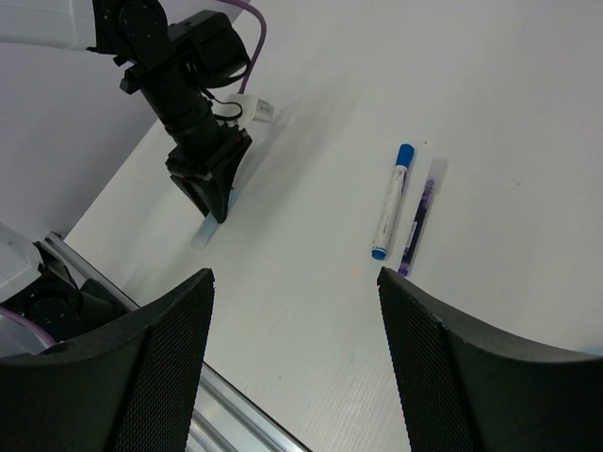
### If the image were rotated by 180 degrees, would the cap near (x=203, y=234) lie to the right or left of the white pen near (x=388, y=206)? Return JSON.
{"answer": "right"}

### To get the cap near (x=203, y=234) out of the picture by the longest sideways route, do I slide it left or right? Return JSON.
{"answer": "right"}

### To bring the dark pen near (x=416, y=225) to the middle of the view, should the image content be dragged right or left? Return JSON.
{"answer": "left"}

